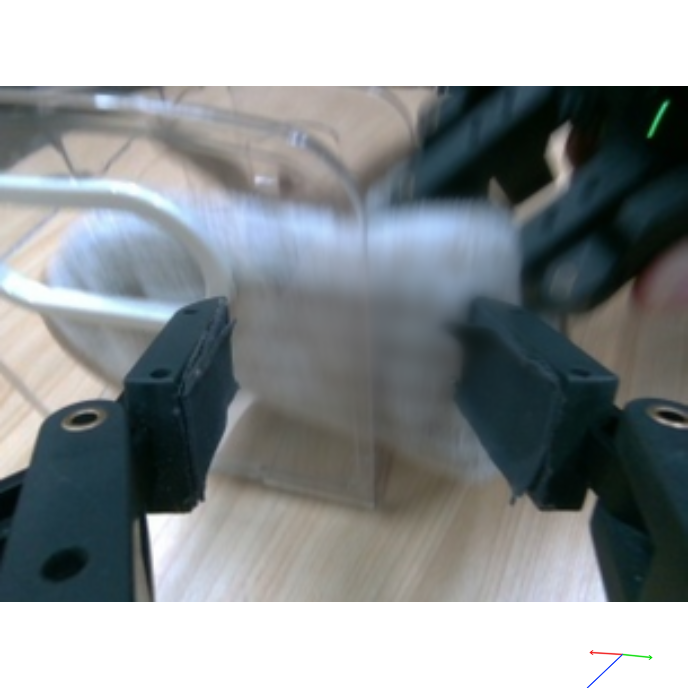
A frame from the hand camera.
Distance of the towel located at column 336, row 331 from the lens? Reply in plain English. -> Around 5.1 inches.
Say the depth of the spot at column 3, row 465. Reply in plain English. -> About 7.9 inches from the camera.
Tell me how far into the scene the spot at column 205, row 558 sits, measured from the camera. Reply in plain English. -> It's about 6.7 inches away.
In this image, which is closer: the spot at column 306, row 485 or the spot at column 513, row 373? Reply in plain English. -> I'd say the spot at column 513, row 373.
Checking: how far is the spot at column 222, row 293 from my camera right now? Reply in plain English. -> It's about 4.8 inches away.
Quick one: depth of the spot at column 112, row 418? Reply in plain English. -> I'd estimate 2.6 inches.
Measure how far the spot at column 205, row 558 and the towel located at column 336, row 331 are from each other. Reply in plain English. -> Just about 4.1 inches.
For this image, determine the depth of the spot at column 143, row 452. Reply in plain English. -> It's 2.8 inches away.
